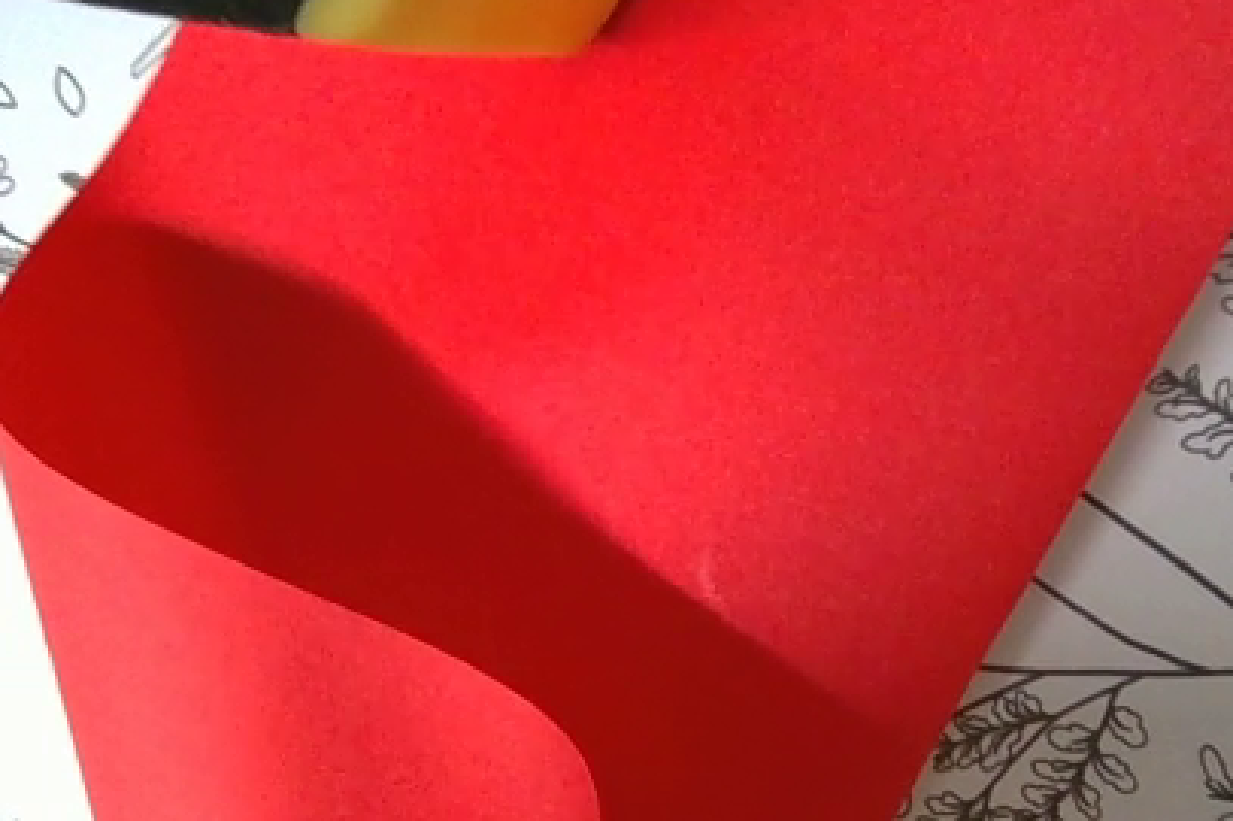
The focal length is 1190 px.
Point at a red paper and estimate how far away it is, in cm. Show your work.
Position in the image: (498, 437)
Edge pixels: (173, 55), (1037, 553)
Size in the image = √((1037 - 173)² + (553 - 55)²) = 997 px
True size ≈ 9.5 cm
Distance = focal length × true size / size in the image = 1190 × 9.5 / 997 = 11.3 cm
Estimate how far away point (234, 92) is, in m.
0.116
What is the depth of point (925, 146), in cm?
9.5
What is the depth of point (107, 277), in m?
0.121
